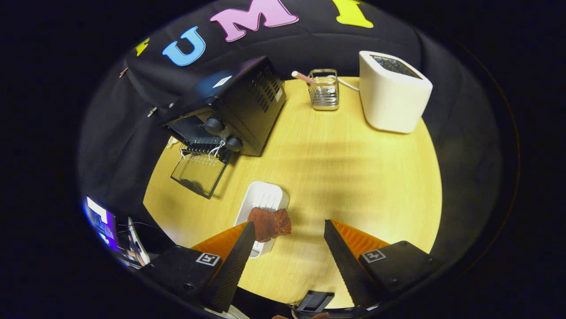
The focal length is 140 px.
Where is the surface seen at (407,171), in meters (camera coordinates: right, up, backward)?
(0.236, -0.014, -0.211)

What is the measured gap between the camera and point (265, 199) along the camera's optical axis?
0.262 metres

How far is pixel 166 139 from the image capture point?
88.5 cm

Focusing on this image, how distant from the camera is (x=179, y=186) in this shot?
40.4 centimetres

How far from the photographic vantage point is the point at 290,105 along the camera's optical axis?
0.409 metres

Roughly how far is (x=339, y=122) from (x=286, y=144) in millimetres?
140

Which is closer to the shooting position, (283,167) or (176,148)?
(283,167)

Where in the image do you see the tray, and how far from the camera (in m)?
(261, 201), 0.264 m

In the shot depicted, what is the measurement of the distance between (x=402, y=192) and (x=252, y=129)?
1.090 feet

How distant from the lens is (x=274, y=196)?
25.5 cm

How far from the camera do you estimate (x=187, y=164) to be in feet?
1.401

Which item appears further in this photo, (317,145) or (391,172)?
(317,145)

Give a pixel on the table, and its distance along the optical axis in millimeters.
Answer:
(353, 177), 249 millimeters

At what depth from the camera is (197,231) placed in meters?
0.296

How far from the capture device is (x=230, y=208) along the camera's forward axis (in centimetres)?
29.8

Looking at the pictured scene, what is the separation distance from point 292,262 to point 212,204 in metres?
0.248

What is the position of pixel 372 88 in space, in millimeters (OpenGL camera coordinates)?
(155, 160, -195)

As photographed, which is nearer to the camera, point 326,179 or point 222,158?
point 326,179

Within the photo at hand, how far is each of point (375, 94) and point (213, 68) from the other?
0.778 metres
